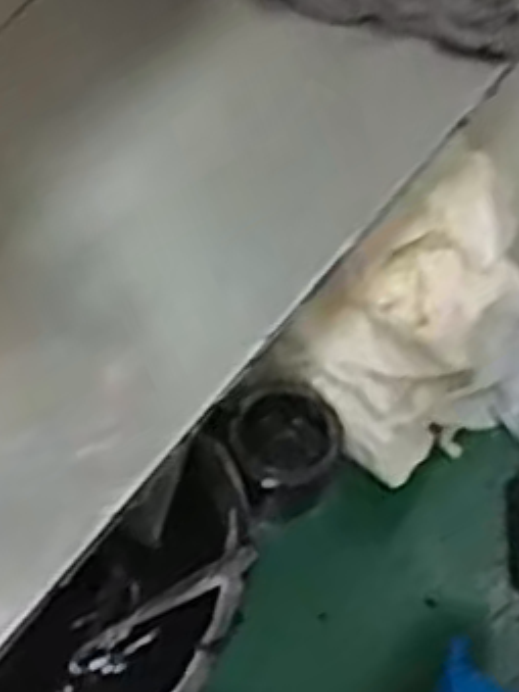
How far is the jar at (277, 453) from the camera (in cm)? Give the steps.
Opposite edges: (279, 383), (279, 523)
Real size ≈ 8.5 cm
Apparent size = 523 - 383 = 140 px
Focal length ≈ 1260 px
Depth = focal length · real size / apparent size = 1260 · 8.5 / 140 = 76.5 cm
